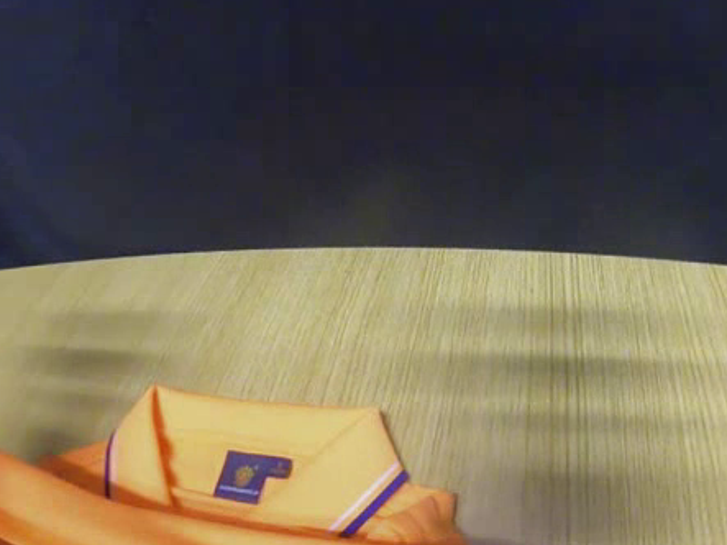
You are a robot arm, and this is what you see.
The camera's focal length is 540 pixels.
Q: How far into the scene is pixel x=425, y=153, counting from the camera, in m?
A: Roughly 0.296 metres
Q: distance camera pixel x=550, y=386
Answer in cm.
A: Roughly 24.5 centimetres
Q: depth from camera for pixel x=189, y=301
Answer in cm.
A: Roughly 36.7 centimetres
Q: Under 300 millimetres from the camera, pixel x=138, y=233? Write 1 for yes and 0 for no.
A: 0
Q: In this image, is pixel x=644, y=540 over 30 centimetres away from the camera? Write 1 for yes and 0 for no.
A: 0
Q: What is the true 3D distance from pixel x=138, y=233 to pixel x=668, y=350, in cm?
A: Roughly 40.1 centimetres
